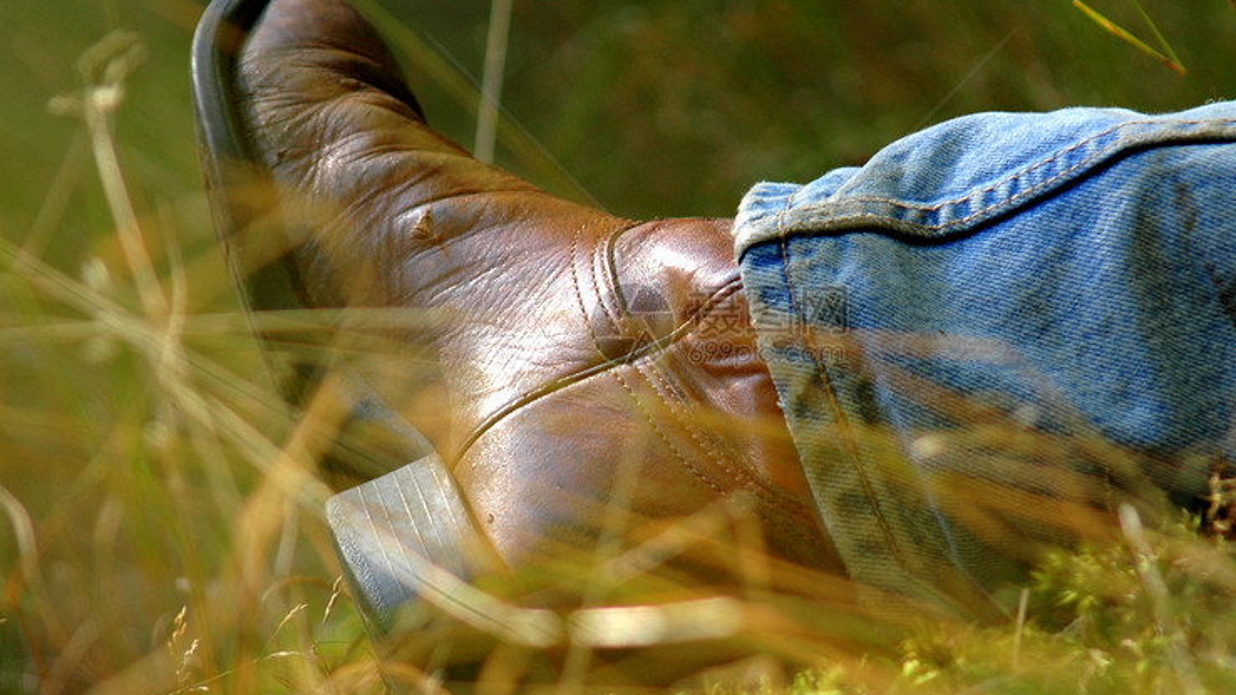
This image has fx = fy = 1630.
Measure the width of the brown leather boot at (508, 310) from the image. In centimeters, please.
11.7 centimeters
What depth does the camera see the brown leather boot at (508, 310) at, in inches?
27.5 inches
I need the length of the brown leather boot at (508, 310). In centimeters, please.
34.0 centimeters
